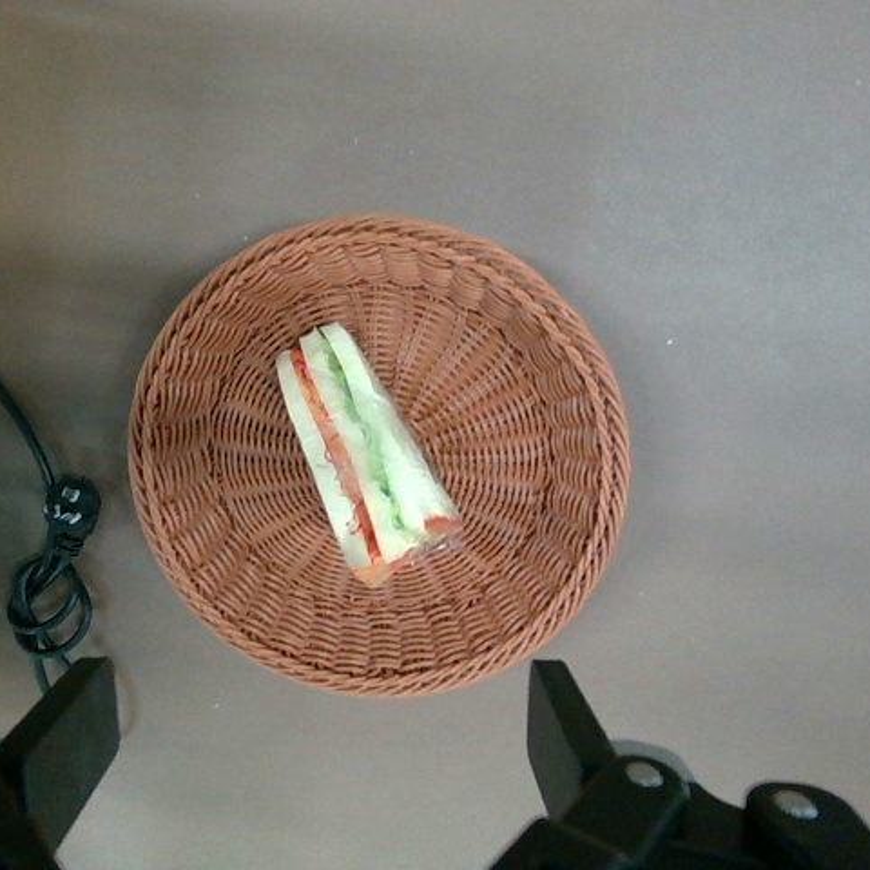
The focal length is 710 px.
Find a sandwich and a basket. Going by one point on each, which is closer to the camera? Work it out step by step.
Sandwich: at (394, 515), depth ≈ 34.6 cm
Basket: at (502, 381), depth ≈ 42.7 cm
Compare the depths: 34.6 < 42.7
Closer: sandwich
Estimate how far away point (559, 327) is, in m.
0.379
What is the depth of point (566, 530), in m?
0.429
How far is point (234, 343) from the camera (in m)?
0.431
